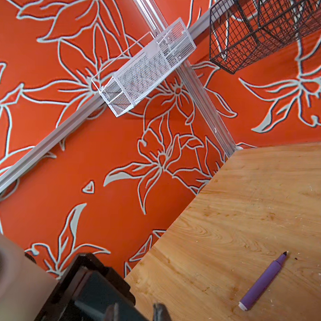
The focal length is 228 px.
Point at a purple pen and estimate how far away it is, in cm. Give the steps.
Location: (263, 285)
Endpoints: (241, 309), (288, 252)
Size in the image = √((288 − 241)² + (309 − 252)²) = 74 px
Actual size ≈ 12.7 cm
Distance = focal length × actual size / size in the image = 228 × 12.7 / 74 = 39.1 cm
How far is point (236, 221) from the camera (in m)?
0.557
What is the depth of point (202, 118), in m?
0.830
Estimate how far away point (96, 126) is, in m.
0.685
